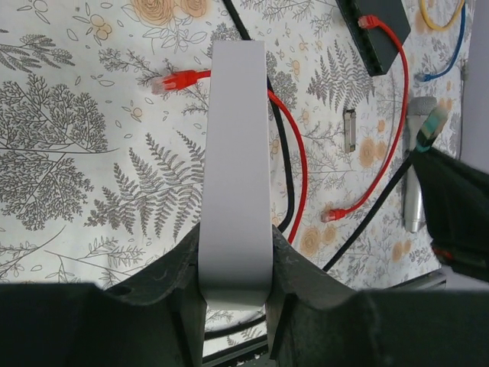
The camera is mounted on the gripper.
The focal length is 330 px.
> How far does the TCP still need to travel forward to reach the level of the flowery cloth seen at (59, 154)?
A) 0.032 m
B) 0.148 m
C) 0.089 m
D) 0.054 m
C)
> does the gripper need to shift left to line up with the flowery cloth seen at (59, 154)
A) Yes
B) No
A)
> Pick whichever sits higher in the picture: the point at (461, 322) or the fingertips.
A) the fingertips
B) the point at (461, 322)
A)
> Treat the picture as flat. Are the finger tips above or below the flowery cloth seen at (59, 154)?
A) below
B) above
A)
